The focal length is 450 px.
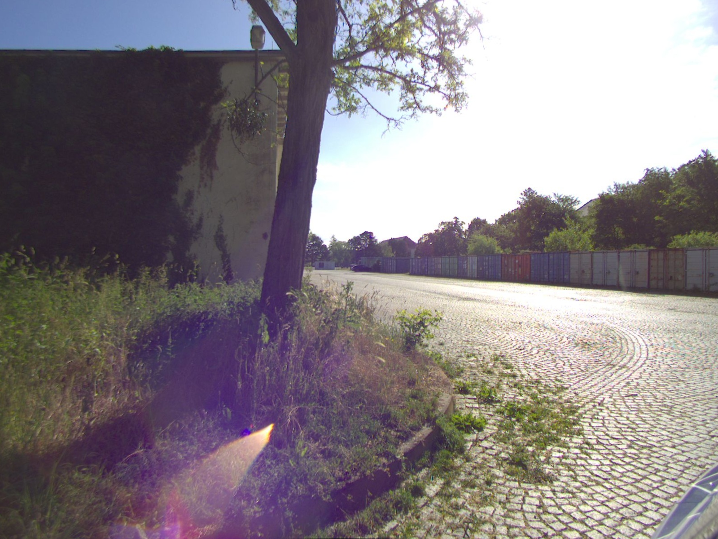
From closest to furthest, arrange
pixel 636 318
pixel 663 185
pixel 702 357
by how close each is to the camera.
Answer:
pixel 702 357 → pixel 636 318 → pixel 663 185

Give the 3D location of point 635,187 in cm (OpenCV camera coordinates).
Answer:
(3355, -956, 5483)

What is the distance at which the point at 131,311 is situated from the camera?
5.25 m

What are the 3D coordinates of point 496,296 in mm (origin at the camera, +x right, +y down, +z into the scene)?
(6672, 1264, 21911)

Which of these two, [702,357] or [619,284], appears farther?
[619,284]

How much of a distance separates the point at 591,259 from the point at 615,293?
10.2m

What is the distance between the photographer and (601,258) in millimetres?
32907

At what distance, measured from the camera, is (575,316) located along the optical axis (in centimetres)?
1356

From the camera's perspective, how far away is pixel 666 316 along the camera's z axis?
13.4 metres

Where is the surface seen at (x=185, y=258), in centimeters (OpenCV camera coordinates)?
(-362, -21, 918)

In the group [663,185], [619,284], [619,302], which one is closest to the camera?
[619,302]

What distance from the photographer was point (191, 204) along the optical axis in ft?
30.1

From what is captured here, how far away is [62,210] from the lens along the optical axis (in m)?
8.57

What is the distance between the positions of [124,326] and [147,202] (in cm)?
472

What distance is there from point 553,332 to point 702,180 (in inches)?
1833

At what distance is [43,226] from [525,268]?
39926 millimetres

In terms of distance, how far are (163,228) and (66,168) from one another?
6.83 feet

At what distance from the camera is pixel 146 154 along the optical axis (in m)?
8.63

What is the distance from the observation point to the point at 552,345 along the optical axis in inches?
332

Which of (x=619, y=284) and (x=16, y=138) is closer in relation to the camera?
(x=16, y=138)

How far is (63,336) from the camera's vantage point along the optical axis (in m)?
3.99

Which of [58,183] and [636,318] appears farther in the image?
[636,318]

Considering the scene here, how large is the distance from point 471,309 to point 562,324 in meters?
3.68
